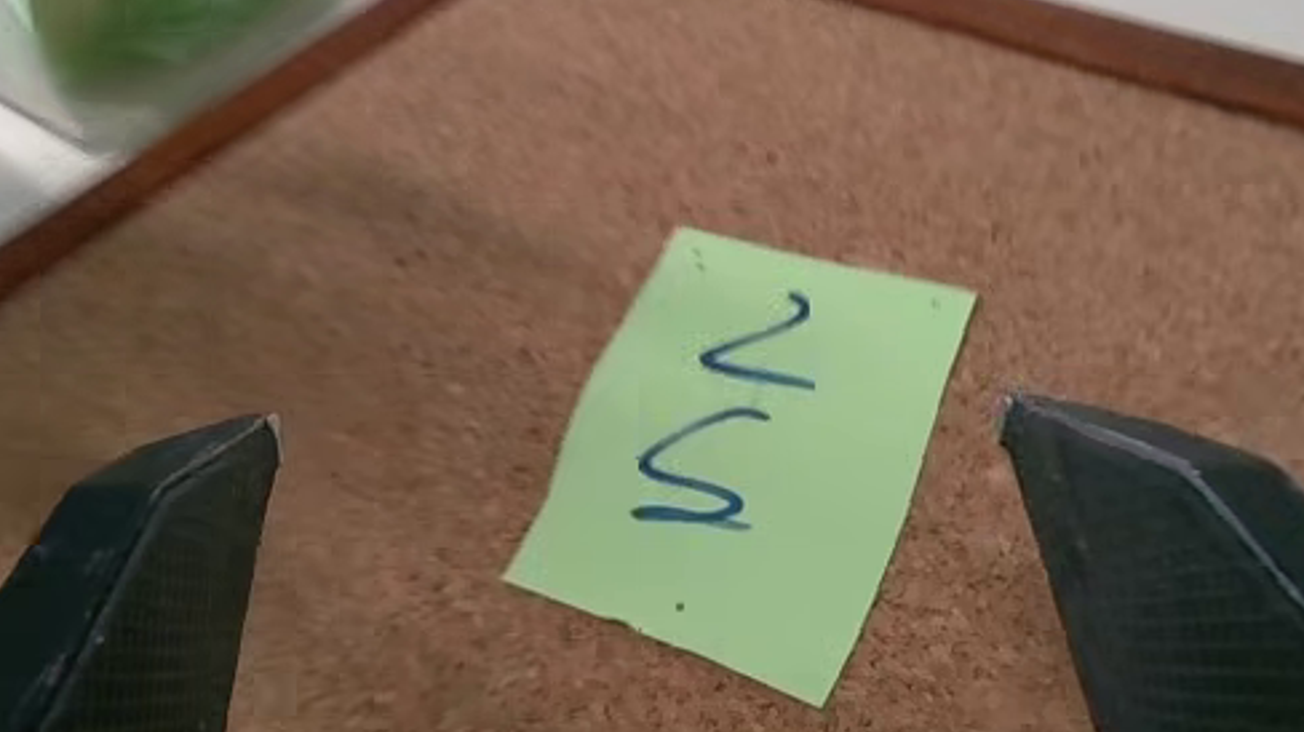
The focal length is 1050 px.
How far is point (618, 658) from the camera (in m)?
0.140
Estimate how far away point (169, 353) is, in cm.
19.8
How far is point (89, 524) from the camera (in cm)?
7.3
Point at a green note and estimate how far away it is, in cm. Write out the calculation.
Position in the image: (746, 439)
Endpoints: (592, 377), (907, 504)
Size in the image = √((907 - 592)² + (504 - 377)²) = 340 px
Actual size ≈ 5.3 cm
Depth = focal length × actual size / size in the image = 1050 × 5.3 / 340 = 16.4 cm
